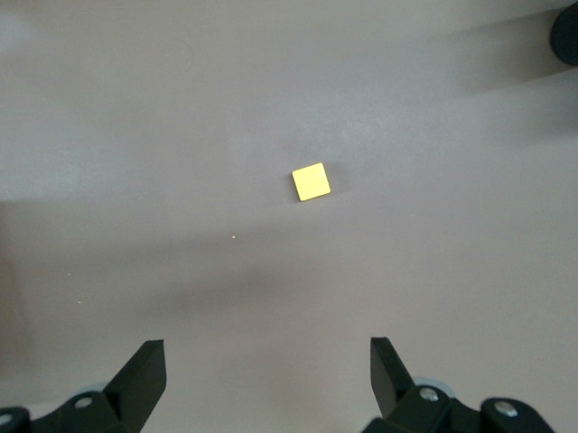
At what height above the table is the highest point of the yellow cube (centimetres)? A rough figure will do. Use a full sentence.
Measured up from the table, the highest point of the yellow cube is at 4cm.
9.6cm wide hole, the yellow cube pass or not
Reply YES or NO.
YES
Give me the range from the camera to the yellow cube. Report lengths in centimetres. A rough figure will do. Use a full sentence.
From the viewpoint of this photo, the yellow cube is 56cm away.
